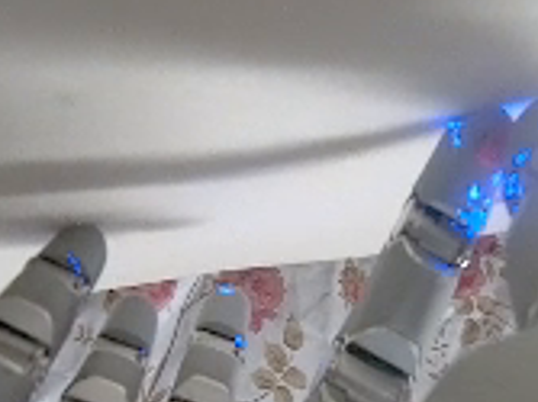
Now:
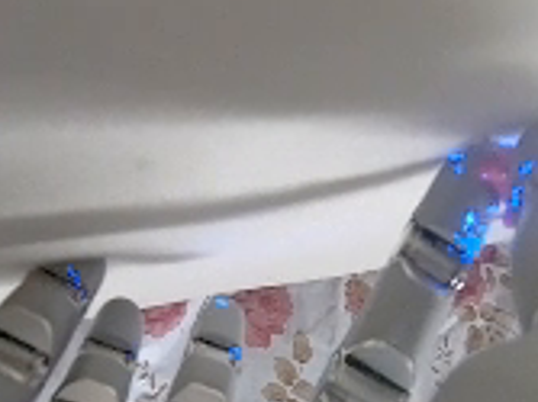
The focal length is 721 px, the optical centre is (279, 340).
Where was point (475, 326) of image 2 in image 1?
[472, 319]
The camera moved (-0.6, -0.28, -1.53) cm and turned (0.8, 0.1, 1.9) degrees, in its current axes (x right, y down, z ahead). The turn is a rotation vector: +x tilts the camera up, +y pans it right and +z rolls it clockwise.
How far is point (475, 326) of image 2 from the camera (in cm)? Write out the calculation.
Same point in image 1: (472, 319)
Lens distortion: small
Without the rotation = (472, 319) rotated by (-0.8, -0.1, -1.9) degrees = (470, 323)
Parallax in x = 470 − 475 = -5 px, too small to triangulate
Depth ≈ 68.2 cm
